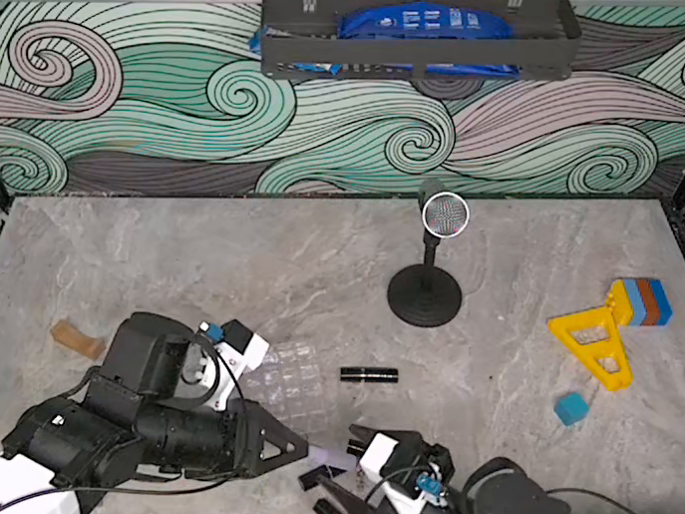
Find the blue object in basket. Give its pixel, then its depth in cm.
(392, 22), 94.5 cm
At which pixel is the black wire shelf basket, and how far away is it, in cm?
(317, 33), 95.9 cm
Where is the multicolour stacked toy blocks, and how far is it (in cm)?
(648, 302), 107.0 cm
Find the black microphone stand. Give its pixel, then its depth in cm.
(425, 294), 109.2 cm
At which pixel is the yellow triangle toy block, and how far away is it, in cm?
(595, 335), 106.5 cm
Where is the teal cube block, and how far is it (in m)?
(571, 409), 0.972 m
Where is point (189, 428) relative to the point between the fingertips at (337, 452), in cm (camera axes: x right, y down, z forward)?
-13.1, -4.0, -7.1
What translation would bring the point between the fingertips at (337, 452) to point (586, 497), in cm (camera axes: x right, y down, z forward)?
20.0, 0.7, -11.0
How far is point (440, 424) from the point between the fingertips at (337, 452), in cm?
29.7
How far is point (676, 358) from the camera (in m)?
1.036
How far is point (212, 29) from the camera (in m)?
1.050
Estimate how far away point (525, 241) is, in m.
1.181
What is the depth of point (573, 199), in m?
1.264
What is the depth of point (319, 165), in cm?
121.5
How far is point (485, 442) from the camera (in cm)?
94.7
